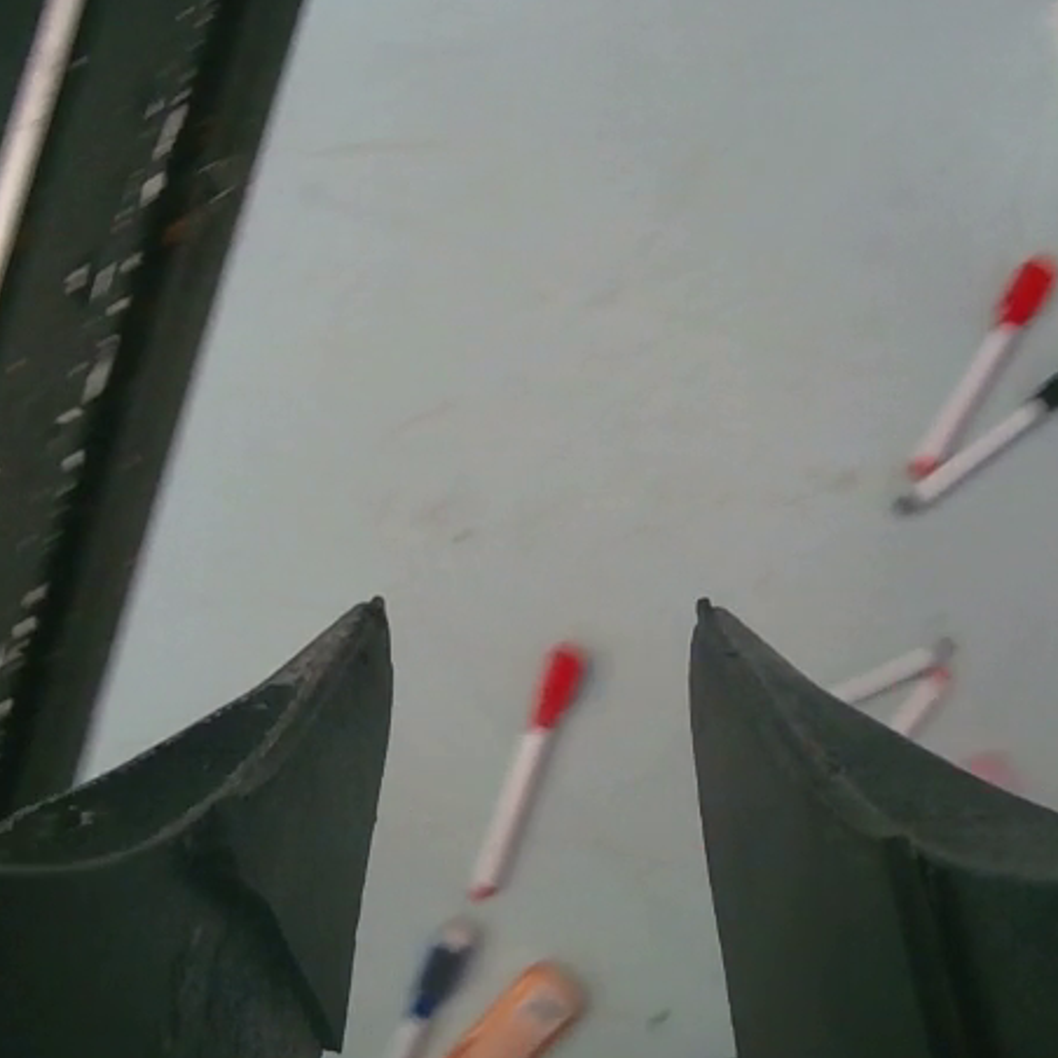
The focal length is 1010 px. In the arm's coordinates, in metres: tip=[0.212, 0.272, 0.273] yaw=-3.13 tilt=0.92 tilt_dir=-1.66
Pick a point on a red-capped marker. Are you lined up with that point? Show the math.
Red-capped marker: at (565, 663)
Going straight down, the gripper lands at: (456, 567)
Offset right in the image ≈ 0.043 m
Offset up in the image ≈ -0.038 m
Image right, in the arm's axes = (cos(yaw), sin(yaw)) = (cos(-3.13), sin(-3.13)) = (-1.000, -0.012)
Image up, in the arm's axes = (-sin(yaw), cos(yaw)) = (0.012, -1.000)
Move = offset right × image right + offset up × image up = 0.043 × (-1.000, -0.012) + (-0.038) × (0.012, -1.000) = (-0.043, 0.037) m
New position = tip + move = (0.212, 0.272) + (-0.043, 0.037) = (0.169, 0.309) m
Length of the move = √((-0.043)² + 0.037²) = 0.057 m
Lined up (within 0.02 m)? 0.057 ≥ 0.02, so no
